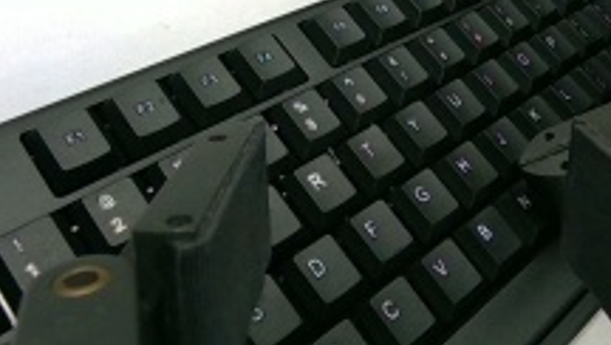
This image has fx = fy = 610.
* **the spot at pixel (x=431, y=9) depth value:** 20.2 cm
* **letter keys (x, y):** (x=417, y=125)
